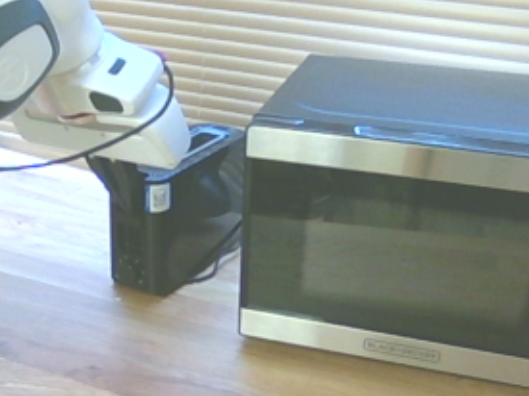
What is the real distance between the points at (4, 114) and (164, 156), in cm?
16.9
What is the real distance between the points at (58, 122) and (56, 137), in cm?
2.6
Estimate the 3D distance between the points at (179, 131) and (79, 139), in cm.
11.6
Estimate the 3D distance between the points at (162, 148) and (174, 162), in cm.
1.8
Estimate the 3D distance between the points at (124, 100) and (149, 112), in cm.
3.0
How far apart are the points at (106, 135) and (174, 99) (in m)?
0.082
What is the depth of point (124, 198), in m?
0.837
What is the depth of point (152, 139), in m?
0.713
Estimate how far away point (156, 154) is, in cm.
73.0
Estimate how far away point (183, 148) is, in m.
0.724
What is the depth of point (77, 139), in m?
0.769
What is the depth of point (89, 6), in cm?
65.2
